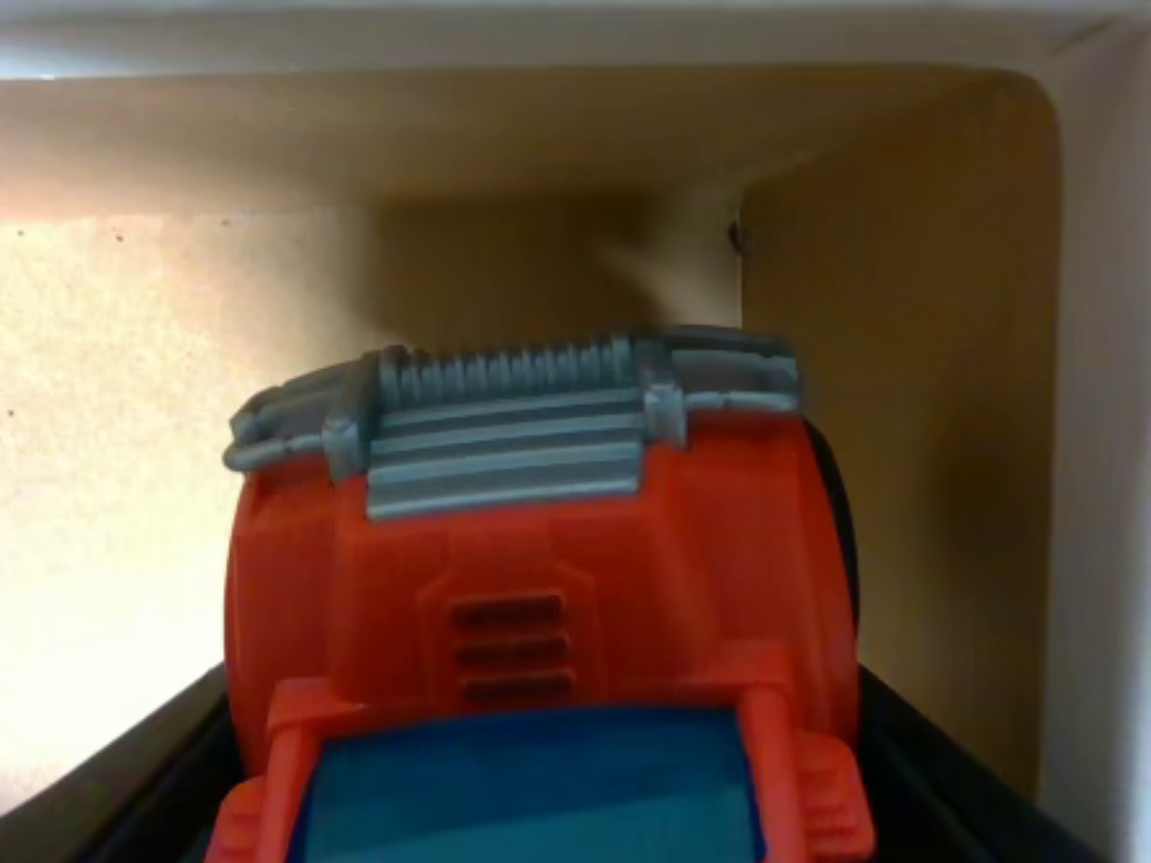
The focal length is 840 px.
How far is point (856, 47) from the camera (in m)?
0.069
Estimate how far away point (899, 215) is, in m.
0.104
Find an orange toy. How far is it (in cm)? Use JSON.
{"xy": [637, 588], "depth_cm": 6.8}
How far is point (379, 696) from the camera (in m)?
0.070
